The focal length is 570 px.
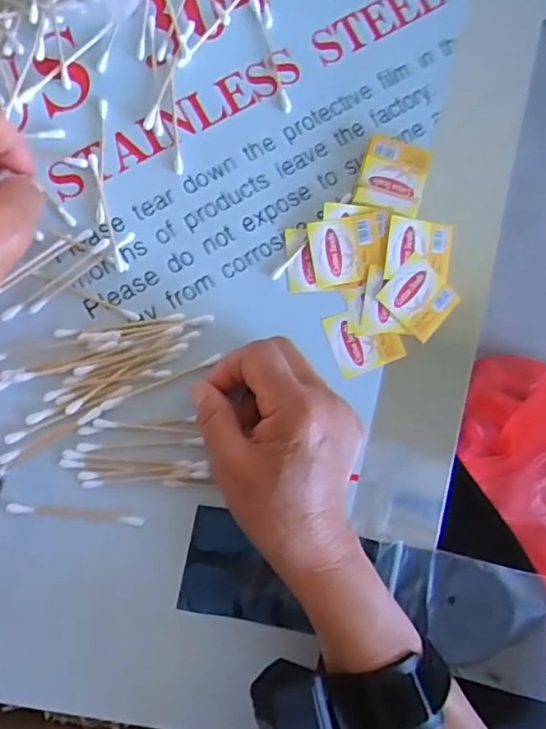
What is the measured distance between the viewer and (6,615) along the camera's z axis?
0.32 m

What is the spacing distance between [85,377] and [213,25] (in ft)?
0.75

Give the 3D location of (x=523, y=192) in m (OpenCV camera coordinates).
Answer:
(0.604, -0.414, 1.367)

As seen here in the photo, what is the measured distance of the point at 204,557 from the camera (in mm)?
329

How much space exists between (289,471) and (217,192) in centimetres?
17.5

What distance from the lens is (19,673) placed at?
312mm

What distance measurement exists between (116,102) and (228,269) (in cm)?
11.8

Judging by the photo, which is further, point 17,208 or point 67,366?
point 67,366

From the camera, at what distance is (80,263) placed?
327 millimetres

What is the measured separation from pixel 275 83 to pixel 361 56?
0.199ft

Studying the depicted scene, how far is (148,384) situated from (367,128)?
0.21 m

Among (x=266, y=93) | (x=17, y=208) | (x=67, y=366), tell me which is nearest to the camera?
(x=17, y=208)

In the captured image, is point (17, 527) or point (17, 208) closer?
point (17, 208)

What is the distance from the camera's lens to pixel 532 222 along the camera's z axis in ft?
4.43

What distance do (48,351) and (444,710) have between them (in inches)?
11.04

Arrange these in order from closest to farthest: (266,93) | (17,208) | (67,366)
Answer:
(17,208) < (67,366) < (266,93)

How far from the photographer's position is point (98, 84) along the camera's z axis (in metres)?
0.34

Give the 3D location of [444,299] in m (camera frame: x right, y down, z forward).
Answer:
(0.108, -0.041, 0.356)

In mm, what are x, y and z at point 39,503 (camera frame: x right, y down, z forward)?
(-130, 78, 316)

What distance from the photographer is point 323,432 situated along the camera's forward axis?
0.28m

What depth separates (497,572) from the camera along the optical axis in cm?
33.9

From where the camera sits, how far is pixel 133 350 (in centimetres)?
32.5

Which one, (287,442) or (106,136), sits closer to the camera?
(287,442)
